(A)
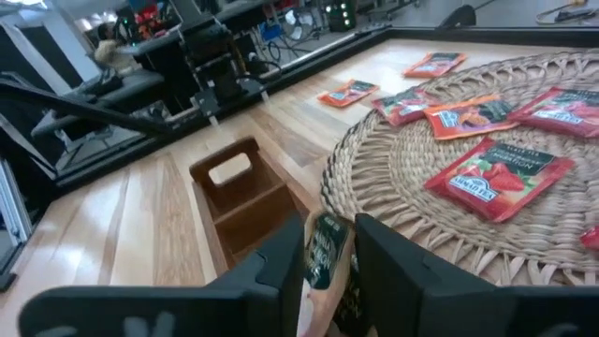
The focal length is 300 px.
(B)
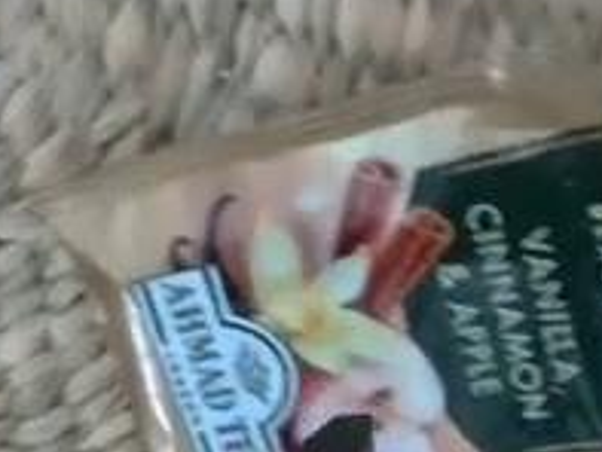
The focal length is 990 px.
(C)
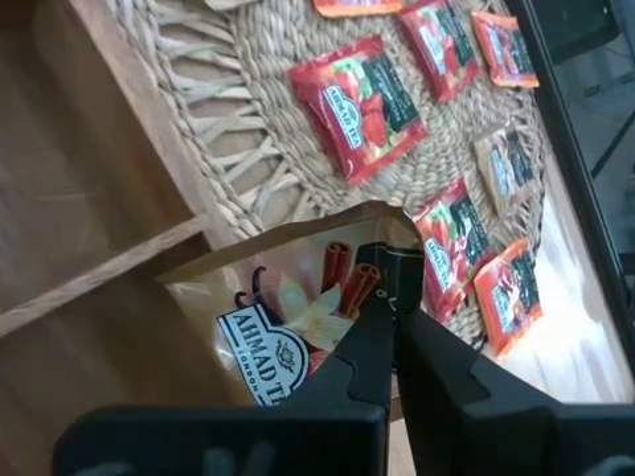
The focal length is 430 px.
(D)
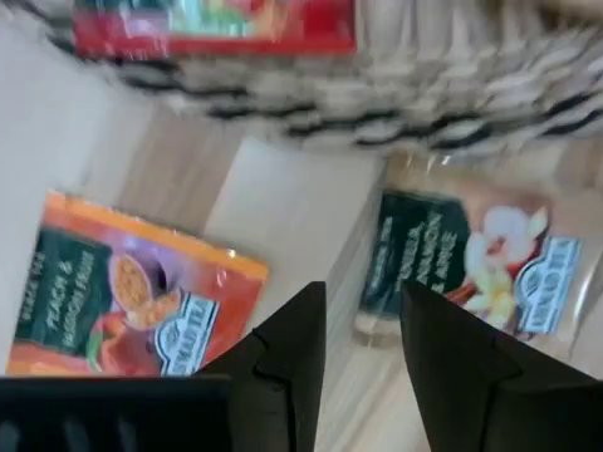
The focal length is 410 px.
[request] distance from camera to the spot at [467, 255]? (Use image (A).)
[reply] It's roughly 191 mm from the lens.
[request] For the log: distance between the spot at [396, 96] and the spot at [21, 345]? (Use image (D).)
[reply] They're about 149 mm apart.
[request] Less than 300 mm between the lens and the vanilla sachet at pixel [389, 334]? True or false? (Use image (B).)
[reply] True.
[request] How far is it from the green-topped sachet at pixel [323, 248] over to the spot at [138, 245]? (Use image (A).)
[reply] Close to 265 mm.
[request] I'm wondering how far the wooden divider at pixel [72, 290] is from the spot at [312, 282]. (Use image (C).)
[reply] 56 mm
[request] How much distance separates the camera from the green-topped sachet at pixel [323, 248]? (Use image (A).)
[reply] Looks like 136 mm.
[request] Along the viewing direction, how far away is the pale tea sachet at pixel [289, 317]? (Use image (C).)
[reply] Somewhere near 116 mm.
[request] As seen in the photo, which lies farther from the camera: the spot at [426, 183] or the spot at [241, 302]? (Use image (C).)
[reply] The spot at [426, 183] is farther.
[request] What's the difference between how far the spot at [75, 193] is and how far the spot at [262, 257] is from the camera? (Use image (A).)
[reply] Close to 430 mm.
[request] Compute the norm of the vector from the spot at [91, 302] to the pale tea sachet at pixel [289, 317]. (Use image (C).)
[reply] Straight line: 69 mm.
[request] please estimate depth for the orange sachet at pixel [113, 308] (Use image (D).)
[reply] Somewhere near 139 mm.
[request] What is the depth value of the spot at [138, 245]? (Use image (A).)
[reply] Estimated at 323 mm.
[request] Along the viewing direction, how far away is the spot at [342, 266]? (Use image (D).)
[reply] Maybe 134 mm.
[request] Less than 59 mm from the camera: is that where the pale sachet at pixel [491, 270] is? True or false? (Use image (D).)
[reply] False.
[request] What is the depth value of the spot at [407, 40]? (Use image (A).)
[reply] Somewhere near 595 mm.
